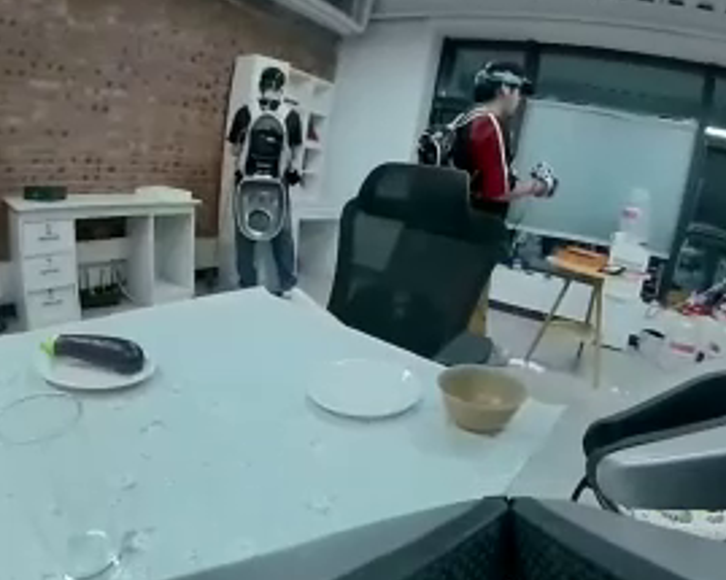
| distance camera to pixel 416,109 | 3.74 m |
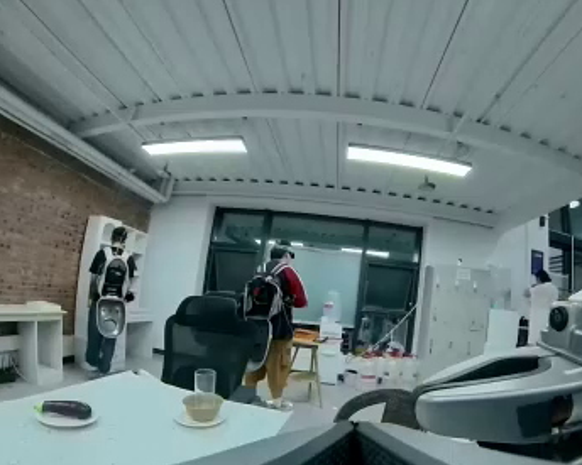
| distance camera to pixel 210,224 | 4.40 m |
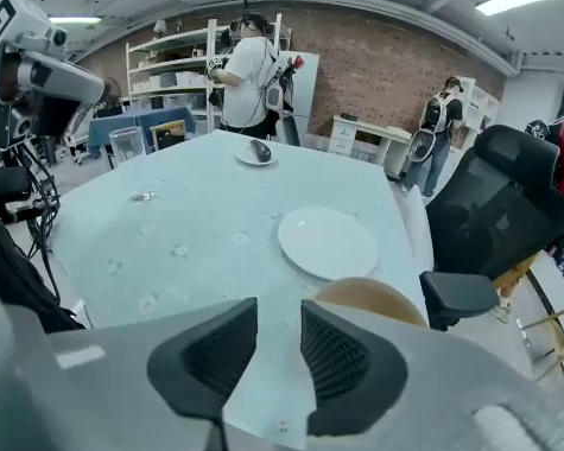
| distance camera to pixel 357,86 | 2.17 m |
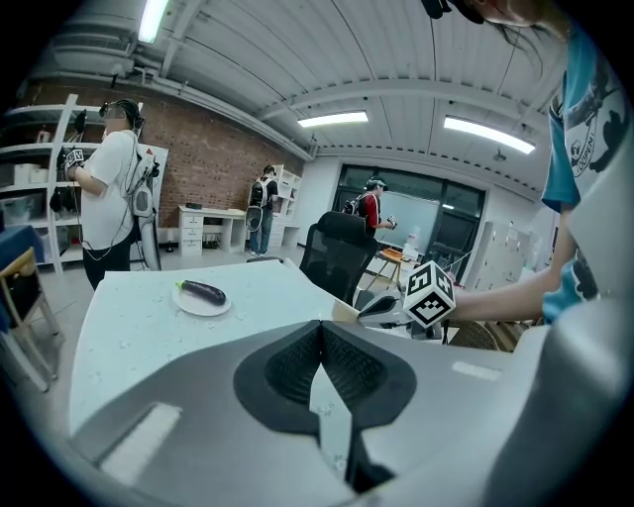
| distance camera to pixel 275,138 | 2.70 m |
